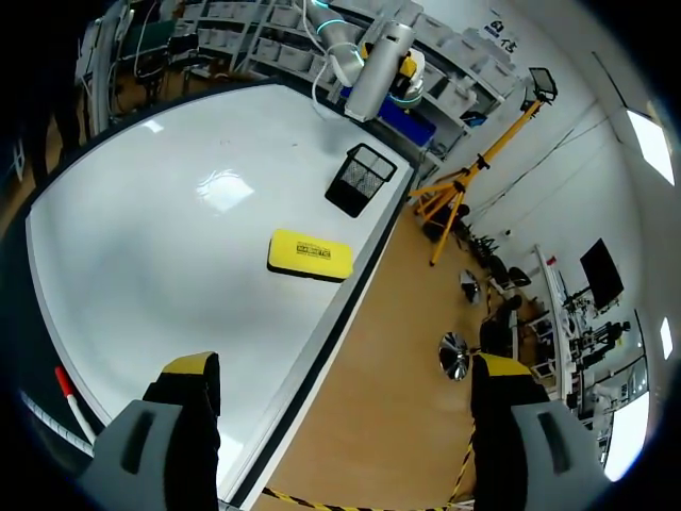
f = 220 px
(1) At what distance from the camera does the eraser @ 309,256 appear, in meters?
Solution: about 0.28m
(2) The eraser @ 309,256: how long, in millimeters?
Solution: about 109mm
